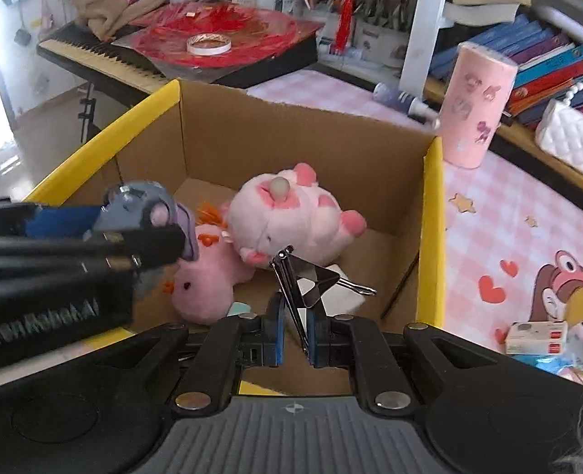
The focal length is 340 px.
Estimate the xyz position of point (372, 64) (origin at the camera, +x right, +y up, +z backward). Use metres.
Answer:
(0.177, 0.371, -0.655)

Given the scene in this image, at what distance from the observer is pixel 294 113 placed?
0.877 feet

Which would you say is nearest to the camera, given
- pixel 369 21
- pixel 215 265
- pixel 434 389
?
pixel 434 389

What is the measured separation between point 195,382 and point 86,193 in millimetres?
208

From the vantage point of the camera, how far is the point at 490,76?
330mm

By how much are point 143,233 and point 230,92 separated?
18.9 cm

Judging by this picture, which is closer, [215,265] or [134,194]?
[134,194]

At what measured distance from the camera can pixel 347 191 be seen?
303 mm

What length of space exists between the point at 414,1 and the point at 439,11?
266mm

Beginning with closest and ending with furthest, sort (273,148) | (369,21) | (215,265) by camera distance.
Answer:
(215,265) < (273,148) < (369,21)

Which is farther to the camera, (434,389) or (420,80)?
(420,80)

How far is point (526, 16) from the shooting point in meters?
0.376

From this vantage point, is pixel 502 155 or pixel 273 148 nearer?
pixel 273 148

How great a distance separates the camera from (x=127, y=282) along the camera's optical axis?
8.9 cm

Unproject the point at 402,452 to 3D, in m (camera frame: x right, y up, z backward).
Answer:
(0.018, -0.035, -0.045)

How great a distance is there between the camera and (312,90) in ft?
1.804

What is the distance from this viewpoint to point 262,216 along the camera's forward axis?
0.214 m

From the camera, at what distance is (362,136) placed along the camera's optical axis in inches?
10.31

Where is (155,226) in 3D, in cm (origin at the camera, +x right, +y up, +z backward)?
(-6.1, 0.4, -14.6)

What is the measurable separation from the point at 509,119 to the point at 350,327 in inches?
22.09

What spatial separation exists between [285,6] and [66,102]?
215.7cm

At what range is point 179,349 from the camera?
0.080 metres

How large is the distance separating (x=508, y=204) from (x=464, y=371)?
418 mm
